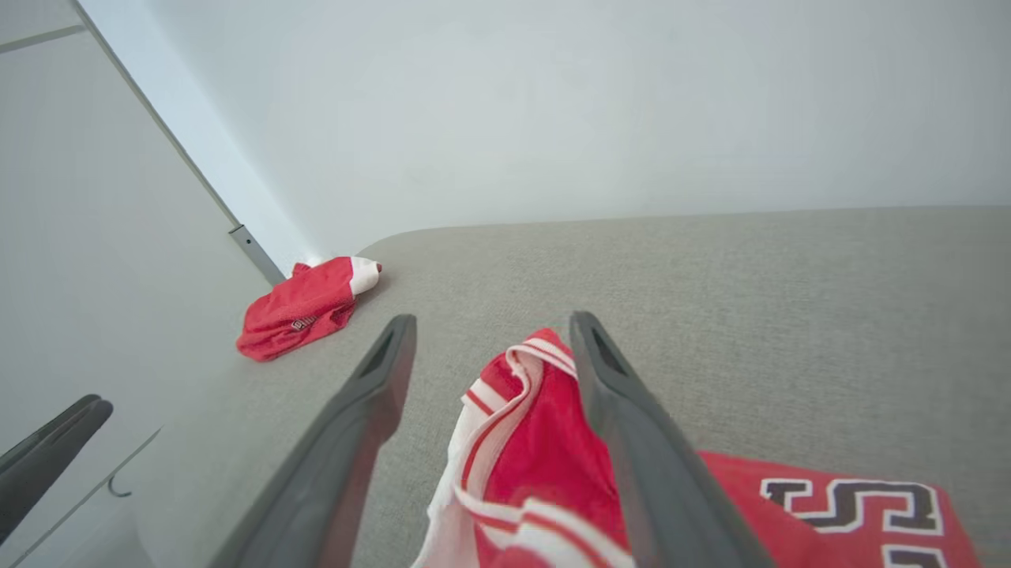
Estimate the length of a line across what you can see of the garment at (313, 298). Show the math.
Real span ≈ 17.6 cm
Opposite edges: (242, 330), (381, 269)
Span in the image = √((381 - 242)² + (330 - 269)²) = 152 px
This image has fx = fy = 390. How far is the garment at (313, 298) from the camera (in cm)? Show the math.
Depth = focal length · real span / span in the image = 390 · 17.6 / 152 = 45.2 cm
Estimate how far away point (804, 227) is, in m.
0.327
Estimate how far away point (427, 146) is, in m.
0.729
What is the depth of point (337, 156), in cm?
87.0
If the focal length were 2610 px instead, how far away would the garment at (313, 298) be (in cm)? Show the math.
Depth = focal length · real span / span in the image = 2610 · 17.6 / 152 = 302.2 cm
